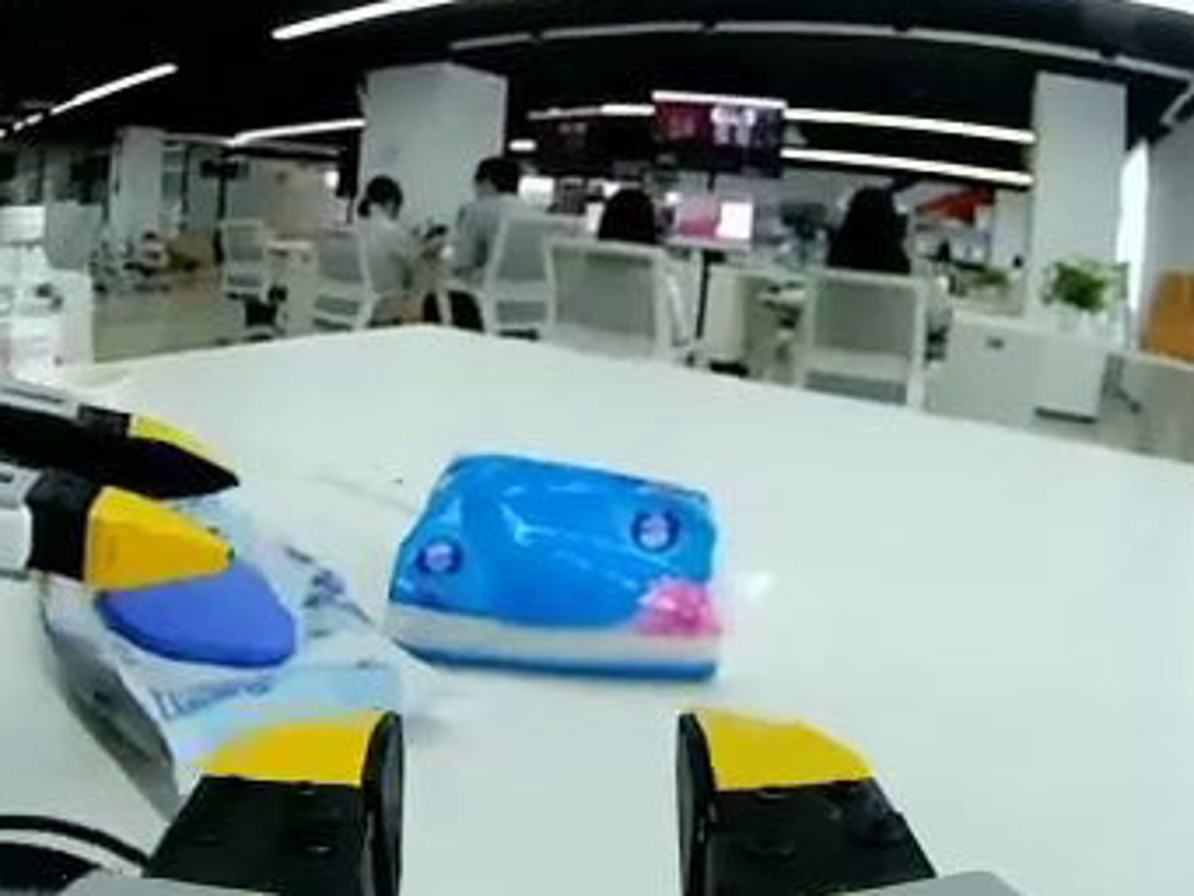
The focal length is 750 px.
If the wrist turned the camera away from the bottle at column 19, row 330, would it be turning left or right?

right

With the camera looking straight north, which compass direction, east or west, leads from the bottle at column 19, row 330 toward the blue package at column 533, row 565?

east

